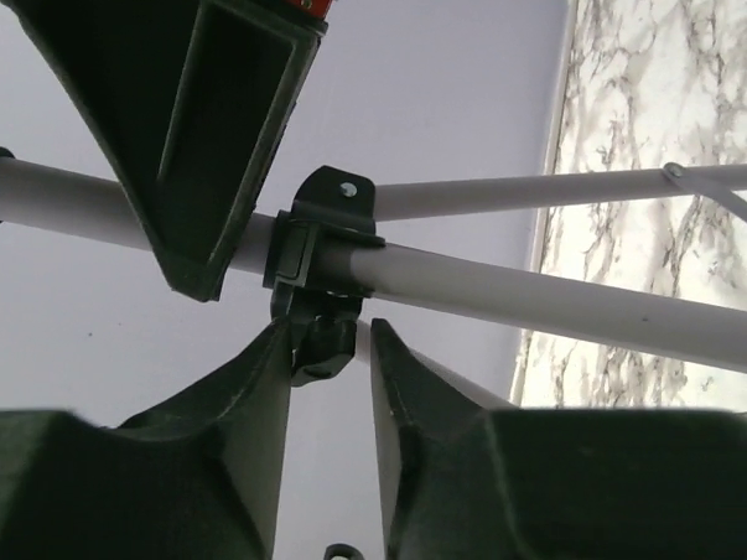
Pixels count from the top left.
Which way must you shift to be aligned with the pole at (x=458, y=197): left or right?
Right
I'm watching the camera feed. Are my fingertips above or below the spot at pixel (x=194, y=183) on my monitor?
Below
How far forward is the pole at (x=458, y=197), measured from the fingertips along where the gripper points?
5.6 cm
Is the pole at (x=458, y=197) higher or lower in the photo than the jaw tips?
Higher
